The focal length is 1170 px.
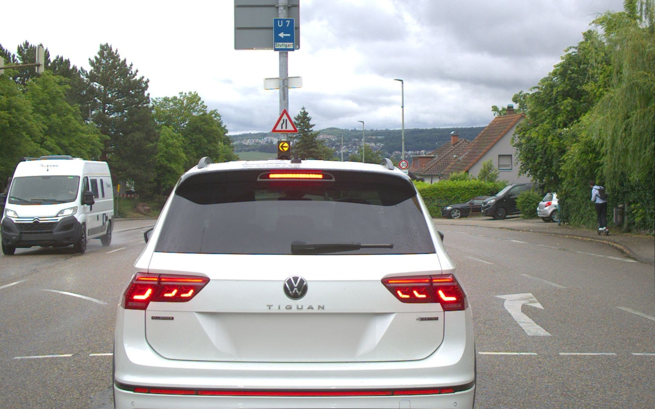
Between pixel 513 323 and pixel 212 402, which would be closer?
pixel 212 402

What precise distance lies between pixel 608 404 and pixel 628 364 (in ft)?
7.13

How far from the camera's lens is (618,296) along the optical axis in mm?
17030

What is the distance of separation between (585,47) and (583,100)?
326cm

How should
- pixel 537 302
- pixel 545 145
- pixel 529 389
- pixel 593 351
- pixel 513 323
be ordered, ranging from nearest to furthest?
pixel 529 389 → pixel 593 351 → pixel 513 323 → pixel 537 302 → pixel 545 145

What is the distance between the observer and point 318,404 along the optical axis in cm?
523

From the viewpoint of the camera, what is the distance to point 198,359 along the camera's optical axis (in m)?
5.33

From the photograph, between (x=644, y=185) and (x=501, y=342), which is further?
(x=644, y=185)

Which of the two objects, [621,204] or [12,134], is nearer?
[621,204]

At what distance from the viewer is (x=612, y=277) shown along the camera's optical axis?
67.8 ft

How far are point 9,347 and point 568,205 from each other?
40.1m

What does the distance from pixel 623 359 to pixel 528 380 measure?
4.70 ft

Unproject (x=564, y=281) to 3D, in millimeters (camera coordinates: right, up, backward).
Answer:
(4060, -1359, -19833)

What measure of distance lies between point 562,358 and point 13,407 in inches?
194

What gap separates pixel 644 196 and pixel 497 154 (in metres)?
40.7

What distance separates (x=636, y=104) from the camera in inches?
1316

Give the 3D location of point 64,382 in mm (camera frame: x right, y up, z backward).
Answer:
(-2056, -1429, -9229)

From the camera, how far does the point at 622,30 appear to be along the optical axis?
39.9 meters

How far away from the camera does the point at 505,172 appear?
248 feet

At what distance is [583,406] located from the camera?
27.0ft

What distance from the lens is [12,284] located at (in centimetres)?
1970

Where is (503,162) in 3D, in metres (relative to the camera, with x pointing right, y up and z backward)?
(12.19, 2.61, -79.90)

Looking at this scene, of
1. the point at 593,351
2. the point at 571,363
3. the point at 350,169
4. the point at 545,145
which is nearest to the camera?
the point at 350,169
